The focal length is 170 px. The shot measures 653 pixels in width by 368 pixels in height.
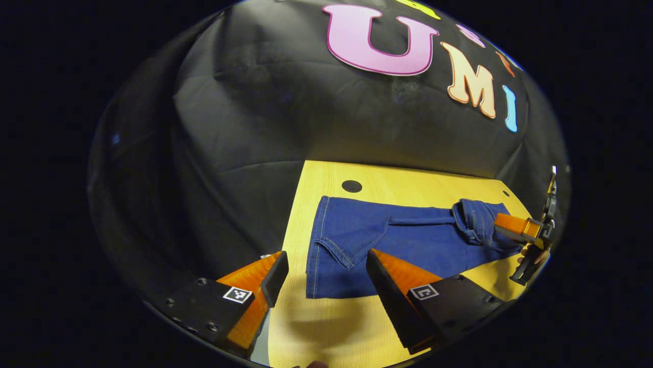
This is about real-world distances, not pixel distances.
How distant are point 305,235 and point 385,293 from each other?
226mm

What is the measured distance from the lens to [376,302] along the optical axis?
0.589ft

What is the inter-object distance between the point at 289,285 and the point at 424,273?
0.202 m

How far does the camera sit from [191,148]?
1.170 ft

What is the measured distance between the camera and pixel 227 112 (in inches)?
14.13

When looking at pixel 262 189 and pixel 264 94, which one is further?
pixel 262 189

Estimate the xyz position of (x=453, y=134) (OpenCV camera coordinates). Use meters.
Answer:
(0.442, -0.210, 0.411)

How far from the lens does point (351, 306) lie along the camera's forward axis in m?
0.177

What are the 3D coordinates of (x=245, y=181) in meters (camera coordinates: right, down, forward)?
(-0.274, -0.024, 0.506)

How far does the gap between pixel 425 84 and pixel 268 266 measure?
0.553 metres

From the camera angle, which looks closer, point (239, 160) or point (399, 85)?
point (399, 85)

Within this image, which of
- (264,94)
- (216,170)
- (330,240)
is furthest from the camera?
(216,170)

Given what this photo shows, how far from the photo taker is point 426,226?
309mm

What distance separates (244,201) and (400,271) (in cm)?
58.0

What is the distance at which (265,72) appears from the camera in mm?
303

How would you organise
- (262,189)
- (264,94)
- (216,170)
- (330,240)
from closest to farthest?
(330,240) < (264,94) < (216,170) < (262,189)

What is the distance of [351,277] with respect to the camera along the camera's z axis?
21.6 centimetres

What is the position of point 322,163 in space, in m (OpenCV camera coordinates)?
(-0.014, -0.088, 0.515)

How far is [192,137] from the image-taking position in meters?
0.347

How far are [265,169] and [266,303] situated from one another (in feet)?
1.576

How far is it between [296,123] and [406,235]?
1.369ft

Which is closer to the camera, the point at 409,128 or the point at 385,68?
the point at 385,68

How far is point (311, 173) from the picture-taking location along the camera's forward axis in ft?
1.558
